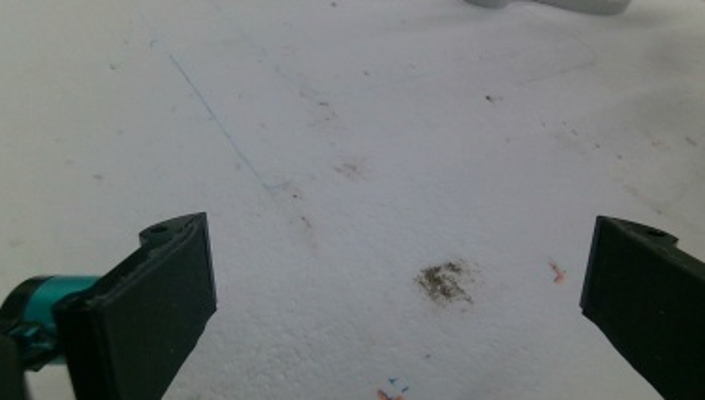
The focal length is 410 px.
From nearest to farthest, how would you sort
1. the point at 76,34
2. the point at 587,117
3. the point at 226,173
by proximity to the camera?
the point at 226,173 → the point at 76,34 → the point at 587,117

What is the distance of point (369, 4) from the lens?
1.158ft

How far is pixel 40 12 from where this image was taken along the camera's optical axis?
26.4 centimetres

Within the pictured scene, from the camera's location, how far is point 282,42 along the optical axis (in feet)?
0.939

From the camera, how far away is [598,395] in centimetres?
14.6

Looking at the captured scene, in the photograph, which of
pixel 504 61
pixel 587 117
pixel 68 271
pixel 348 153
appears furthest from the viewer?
pixel 504 61

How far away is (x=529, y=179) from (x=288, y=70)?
0.526ft

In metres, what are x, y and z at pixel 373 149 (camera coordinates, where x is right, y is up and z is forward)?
(0.011, 0.027, 0.221)

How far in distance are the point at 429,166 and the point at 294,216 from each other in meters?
0.081

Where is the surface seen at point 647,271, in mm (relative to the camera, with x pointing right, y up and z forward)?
(58, -14, 79)

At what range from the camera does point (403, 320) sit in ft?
0.509

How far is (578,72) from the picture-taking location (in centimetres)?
32.9

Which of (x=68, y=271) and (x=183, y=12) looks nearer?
(x=68, y=271)

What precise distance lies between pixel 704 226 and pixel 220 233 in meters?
0.254

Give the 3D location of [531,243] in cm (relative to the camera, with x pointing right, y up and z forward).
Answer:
(8.5, -2.1, 19.3)

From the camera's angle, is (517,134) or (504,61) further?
(504,61)

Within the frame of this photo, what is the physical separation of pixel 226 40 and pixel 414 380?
0.242 m

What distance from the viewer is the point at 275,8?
0.321m

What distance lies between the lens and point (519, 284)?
0.175 m

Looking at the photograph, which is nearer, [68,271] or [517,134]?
[68,271]

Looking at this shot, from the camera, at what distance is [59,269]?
0.485 feet

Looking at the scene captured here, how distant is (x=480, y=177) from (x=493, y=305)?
3.08 inches

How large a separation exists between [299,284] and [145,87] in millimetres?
151
